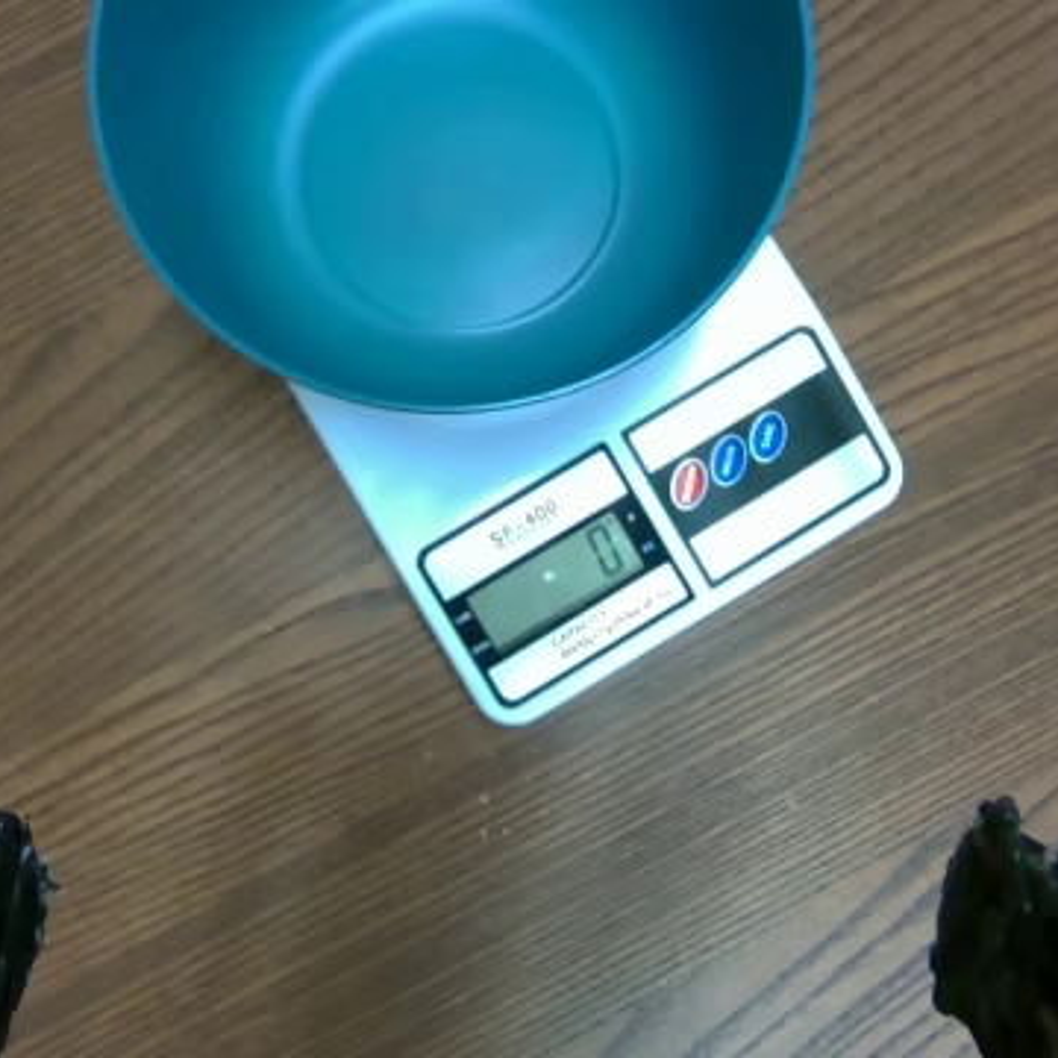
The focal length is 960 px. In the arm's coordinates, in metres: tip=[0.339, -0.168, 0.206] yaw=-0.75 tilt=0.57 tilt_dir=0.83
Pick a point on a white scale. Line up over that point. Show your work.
White scale: at (592, 512)
Where the gripper would land: (503, 717)
Error right in the picture: about 0.026 m
Error up in the picture: about 0.063 m
Picture right, in the arm's axes = (cos(yaw), sin(yaw)) = (cos(-0.75), sin(-0.75)) = (0.732, -0.682)
Picture up, in the arm's axes = (-sin(yaw), cos(yaw)) = (0.682, 0.732)
Move = error right * picture right + error up * picture up = 0.026 * (0.732, -0.682) + 0.063 * (0.682, 0.732) = (0.062, 0.028) m
Goal = tip + move = (0.339, -0.168) + (0.062, 0.028) = (0.401, -0.140) m
Distance to move = sqrt(0.062^2 + 0.028^2) = 0.068 m
Already lined up (within 0.02 m)? 0.068 >= 0.02, so no
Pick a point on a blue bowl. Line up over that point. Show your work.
Blue bowl: at (454, 189)
Where the gripper would land: (503, 717)
Error right in the picture: about -0.016 m
Error up in the picture: about 0.156 m
Picture right, in the arm's axes = (cos(yaw), sin(yaw)) = (cos(-0.75), sin(-0.75)) = (0.732, -0.682)
Picture up, in the arm's axes = (-sin(yaw), cos(yaw)) = (0.682, 0.732)
Move = error right * picture right + error up * picture up = -0.016 * (0.732, -0.682) + 0.156 * (0.682, 0.732) = (0.095, 0.125) m
Goal = tip + move = (0.339, -0.168) + (0.095, 0.125) = (0.434, -0.043) m
Distance to move = sqrt(0.095^2 + 0.125^2) = 0.157 m
Already lined up (within 0.02 m)? 0.157 >= 0.02, so no
